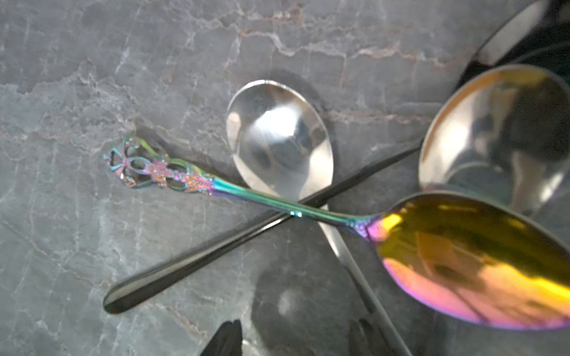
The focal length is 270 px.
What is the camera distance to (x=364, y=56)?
96 millimetres

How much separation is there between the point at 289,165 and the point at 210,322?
0.07 meters

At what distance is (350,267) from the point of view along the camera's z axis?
0.10 meters

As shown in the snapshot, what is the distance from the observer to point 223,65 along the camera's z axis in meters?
0.11

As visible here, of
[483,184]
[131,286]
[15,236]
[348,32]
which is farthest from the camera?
[15,236]

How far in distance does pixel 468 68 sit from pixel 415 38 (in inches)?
0.79

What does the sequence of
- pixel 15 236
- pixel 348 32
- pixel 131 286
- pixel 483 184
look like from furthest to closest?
pixel 15 236
pixel 131 286
pixel 348 32
pixel 483 184

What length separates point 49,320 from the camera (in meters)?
0.14

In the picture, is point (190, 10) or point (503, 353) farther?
point (190, 10)

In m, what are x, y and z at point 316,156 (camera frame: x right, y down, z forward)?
(0.012, -0.007, 0.099)

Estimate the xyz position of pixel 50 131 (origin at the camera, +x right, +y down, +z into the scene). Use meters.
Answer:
(-0.116, -0.021, 0.137)

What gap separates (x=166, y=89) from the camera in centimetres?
11.9

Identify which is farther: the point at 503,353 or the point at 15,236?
the point at 15,236

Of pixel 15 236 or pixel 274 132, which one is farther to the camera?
pixel 15 236

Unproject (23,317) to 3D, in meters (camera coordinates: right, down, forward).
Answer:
(-0.134, 0.067, 0.142)

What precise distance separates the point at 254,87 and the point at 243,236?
0.06m

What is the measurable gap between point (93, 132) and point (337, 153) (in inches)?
4.50

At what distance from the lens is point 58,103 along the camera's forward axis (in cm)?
13.6

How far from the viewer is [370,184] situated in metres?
0.10

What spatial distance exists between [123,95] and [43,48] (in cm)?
5.5

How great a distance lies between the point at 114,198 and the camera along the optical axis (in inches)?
4.97

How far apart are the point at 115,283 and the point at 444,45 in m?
0.16

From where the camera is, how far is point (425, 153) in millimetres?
83
